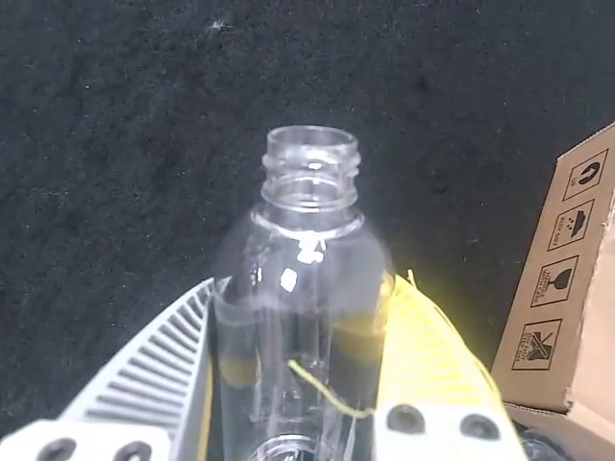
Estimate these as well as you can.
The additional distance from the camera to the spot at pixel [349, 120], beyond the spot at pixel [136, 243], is 4 cm.
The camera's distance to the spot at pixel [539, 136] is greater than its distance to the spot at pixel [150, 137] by 4 cm.
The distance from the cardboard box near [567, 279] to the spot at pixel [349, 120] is 13 cm.
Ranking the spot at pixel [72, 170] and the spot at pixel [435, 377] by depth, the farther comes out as the spot at pixel [72, 170].
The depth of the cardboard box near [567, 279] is 20 cm.
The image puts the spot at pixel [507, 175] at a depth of 24 cm.
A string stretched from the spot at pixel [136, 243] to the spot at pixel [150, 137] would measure 5 cm.
